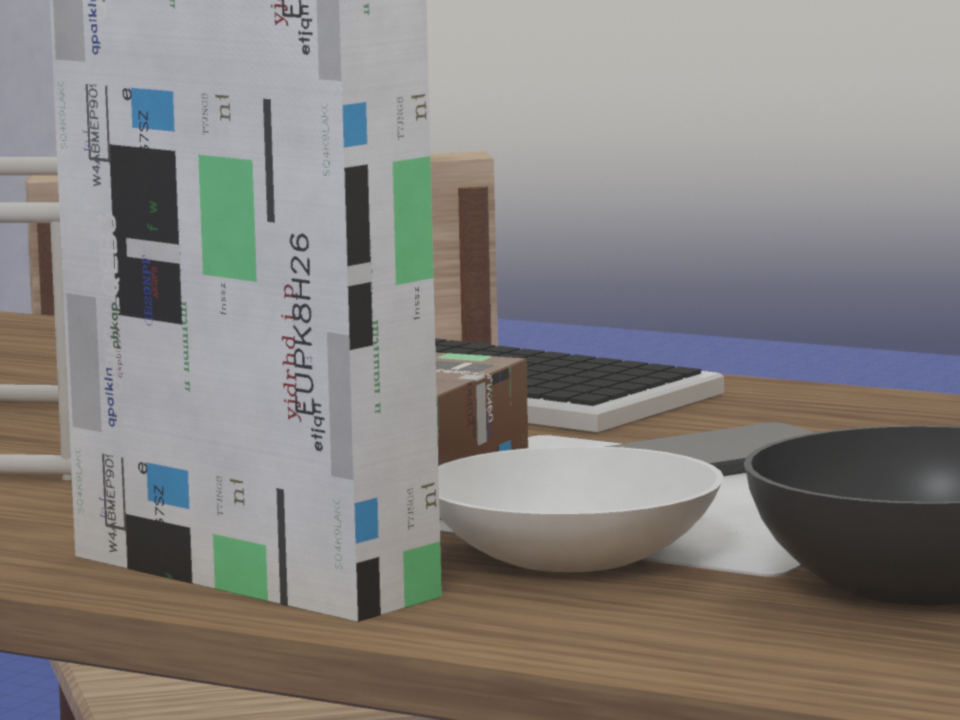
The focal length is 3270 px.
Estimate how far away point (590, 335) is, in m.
6.778
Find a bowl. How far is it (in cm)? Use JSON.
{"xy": [574, 491], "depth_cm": 161.3}
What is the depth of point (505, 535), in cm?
150.1
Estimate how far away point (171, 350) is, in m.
1.512
